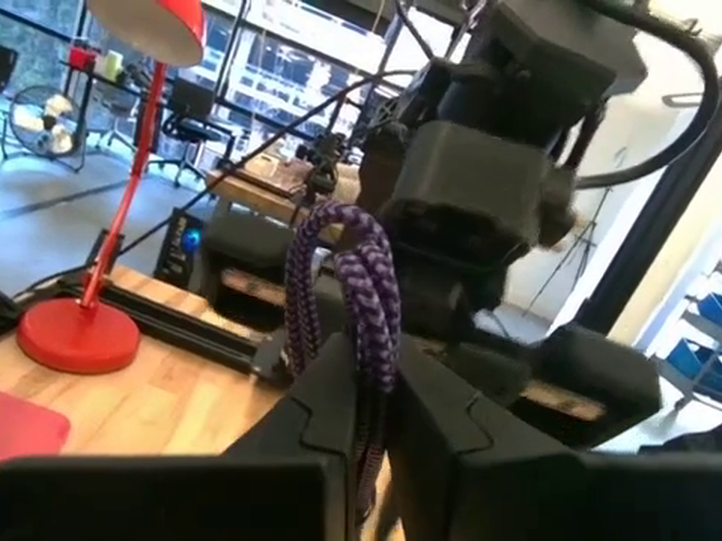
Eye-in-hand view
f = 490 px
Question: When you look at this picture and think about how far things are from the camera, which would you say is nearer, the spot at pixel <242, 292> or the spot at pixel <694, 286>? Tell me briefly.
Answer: Closer: the spot at pixel <242, 292>

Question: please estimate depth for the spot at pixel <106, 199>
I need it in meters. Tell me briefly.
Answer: 3.7 m or so.

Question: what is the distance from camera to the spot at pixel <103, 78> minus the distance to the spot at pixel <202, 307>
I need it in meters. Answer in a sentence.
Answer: The gap is 3.2 m.

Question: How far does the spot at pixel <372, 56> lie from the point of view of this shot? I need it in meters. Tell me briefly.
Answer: Approximately 4.5 m.

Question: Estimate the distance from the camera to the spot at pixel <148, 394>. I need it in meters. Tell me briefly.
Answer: Maybe 0.6 m.

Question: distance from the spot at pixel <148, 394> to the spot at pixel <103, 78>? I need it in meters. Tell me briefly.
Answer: Around 4.4 m, point to point.

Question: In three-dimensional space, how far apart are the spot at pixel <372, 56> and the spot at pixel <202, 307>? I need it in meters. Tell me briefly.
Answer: About 4.2 m apart.

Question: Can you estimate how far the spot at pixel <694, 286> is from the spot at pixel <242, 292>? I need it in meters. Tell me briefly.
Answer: About 4.9 m, straight-line.

